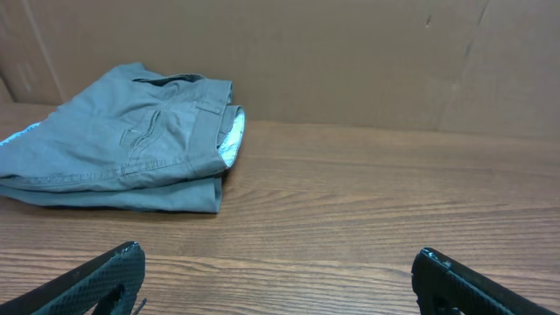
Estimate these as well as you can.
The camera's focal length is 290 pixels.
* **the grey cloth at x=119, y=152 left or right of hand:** left
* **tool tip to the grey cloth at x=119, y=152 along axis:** 22.9 cm
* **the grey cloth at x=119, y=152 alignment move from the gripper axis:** left by 18.9 cm; down by 6.7 cm
